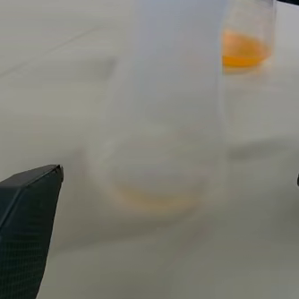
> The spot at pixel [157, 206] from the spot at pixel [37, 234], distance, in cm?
13.9 cm
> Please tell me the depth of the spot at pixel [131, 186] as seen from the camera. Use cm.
21.9 cm
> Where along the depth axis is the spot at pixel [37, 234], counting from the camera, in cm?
7.9 cm
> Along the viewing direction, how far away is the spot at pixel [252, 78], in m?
0.394 m
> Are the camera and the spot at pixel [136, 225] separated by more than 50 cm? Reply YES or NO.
NO
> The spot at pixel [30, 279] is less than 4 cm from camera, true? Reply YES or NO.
NO
